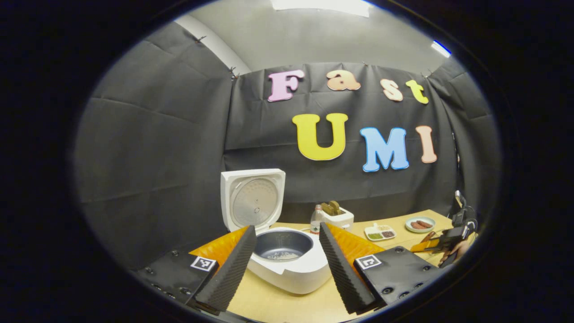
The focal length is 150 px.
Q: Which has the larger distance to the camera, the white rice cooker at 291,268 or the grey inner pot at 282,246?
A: The grey inner pot
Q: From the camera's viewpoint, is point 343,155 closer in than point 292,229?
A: No
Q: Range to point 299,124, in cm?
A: 90.5 cm
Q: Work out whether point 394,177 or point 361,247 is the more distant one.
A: Point 394,177
